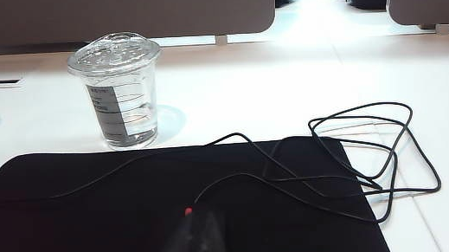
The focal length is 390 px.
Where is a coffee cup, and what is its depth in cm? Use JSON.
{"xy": [118, 93], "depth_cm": 40.5}
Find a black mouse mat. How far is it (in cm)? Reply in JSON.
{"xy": [129, 217], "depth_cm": 34.1}
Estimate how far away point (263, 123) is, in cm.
48.5
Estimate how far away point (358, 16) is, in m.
0.883
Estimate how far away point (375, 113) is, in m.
0.487
